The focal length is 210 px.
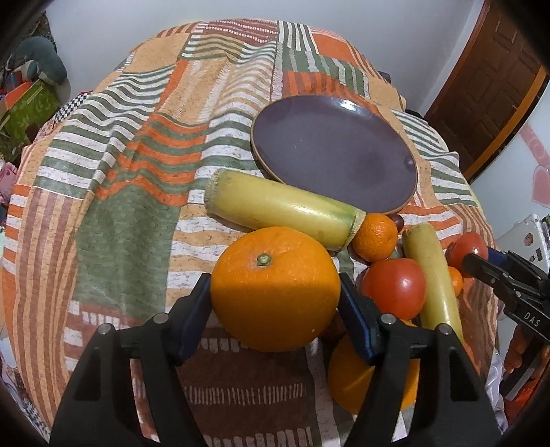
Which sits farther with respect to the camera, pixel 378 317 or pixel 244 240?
pixel 244 240

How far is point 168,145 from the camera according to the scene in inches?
7.60

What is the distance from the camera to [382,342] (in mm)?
63

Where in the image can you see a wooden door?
(491, 86)

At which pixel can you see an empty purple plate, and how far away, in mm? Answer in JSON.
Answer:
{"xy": [333, 151], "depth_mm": 218}

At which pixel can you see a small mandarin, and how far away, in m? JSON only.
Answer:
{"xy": [374, 237], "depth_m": 0.137}

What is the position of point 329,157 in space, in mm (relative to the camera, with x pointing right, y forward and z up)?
(56, 212, 67)

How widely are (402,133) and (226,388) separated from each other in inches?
14.78

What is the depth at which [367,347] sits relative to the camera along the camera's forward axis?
6.2 centimetres

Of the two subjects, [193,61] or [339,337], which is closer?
[339,337]

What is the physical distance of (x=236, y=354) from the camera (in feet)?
0.348

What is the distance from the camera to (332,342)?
4.62 inches

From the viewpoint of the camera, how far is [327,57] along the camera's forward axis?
0.366 metres

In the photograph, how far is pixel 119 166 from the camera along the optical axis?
6.34 inches

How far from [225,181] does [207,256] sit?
2.14 inches

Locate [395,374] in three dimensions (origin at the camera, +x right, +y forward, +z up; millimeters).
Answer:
(36, 44, -46)

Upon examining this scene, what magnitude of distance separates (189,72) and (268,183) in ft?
0.947

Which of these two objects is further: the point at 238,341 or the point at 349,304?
the point at 238,341

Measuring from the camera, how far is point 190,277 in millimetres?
131

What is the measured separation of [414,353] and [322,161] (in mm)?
188
